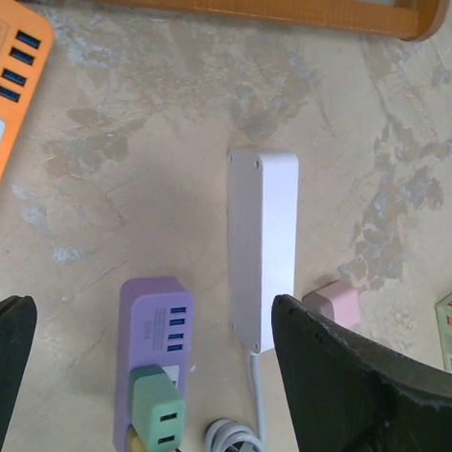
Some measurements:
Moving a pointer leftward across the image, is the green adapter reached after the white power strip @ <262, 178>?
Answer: yes
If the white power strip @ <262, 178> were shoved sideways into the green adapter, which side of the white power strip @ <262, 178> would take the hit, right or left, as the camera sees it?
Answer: left
